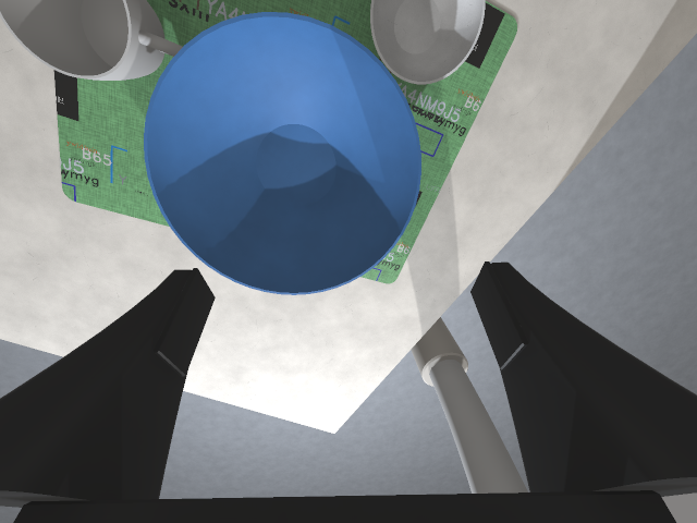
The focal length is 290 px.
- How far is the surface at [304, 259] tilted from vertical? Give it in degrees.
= 39
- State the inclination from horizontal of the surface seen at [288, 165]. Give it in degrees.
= 0
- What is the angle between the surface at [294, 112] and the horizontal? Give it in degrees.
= 41
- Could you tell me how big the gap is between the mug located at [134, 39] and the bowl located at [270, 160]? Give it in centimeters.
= 2.3
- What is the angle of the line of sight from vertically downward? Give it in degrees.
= 28
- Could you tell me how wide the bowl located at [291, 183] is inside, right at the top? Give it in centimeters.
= 25.2
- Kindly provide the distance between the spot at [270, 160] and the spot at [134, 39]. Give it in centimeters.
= 15.3
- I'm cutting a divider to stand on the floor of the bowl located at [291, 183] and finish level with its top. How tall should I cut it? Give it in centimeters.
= 9.3
